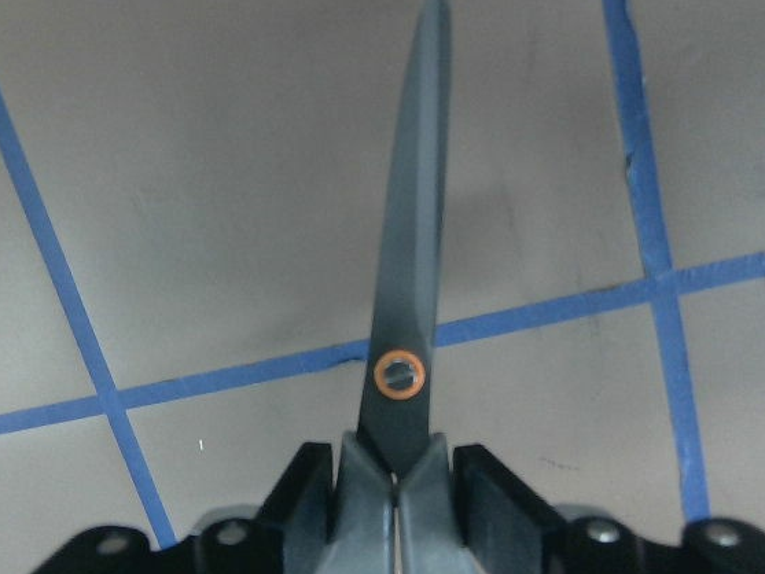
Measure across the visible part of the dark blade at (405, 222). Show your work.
Real size ≈ 1.3 cm
Endpoints: (385, 221), (441, 224)
Size in pixels = √((441 − 385)² + (224 − 221)²) = 56 px
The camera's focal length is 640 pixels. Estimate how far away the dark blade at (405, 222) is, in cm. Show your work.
Depth = focal length × real size / size in pixels = 640 × 1.3 / 56 = 14.9 cm
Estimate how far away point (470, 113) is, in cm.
24.0
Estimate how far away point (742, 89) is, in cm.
22.7
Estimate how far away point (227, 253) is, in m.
0.27
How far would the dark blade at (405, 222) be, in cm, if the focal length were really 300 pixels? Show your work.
Depth = focal length × real size / size in pixels = 300 × 1.3 / 56 = 7.0 cm
